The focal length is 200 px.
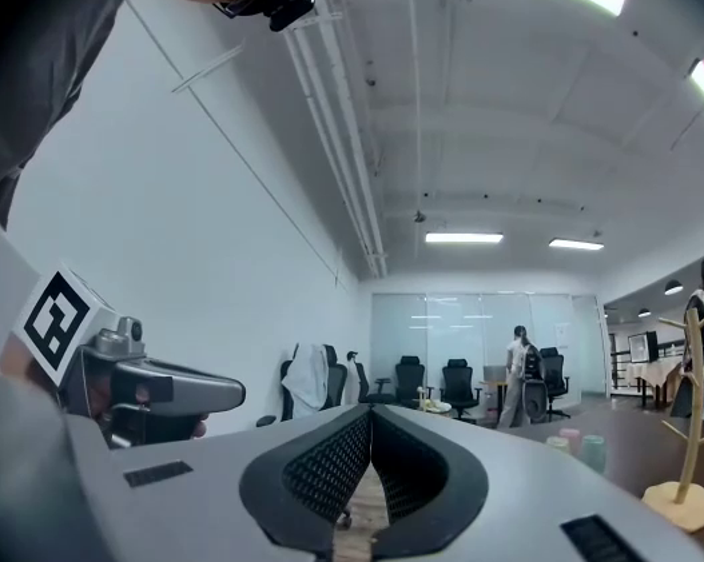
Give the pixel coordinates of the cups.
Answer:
[593, 454]

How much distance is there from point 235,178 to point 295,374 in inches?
55.53

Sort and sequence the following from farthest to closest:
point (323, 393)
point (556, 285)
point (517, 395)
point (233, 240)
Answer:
point (556, 285), point (517, 395), point (323, 393), point (233, 240)

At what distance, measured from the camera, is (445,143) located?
2.322 meters

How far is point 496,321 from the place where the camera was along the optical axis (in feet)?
10.543

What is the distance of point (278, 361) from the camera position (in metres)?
1.490

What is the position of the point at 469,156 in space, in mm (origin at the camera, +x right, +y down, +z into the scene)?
(1616, -1827, 2403)

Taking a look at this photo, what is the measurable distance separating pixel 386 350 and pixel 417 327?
2.369 ft

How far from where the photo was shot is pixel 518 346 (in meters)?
1.920

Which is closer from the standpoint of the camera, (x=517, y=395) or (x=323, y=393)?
(x=323, y=393)

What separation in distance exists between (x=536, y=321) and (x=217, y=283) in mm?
4803

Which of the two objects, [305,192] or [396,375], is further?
[396,375]

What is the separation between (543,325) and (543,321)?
8.4 cm

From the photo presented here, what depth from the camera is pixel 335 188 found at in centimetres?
289.7

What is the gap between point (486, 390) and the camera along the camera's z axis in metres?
2.721

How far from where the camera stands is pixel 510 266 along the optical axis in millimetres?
3499

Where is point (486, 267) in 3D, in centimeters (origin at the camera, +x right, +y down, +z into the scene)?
(275.6, -33.0, 363.4)

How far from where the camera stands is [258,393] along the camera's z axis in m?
1.217
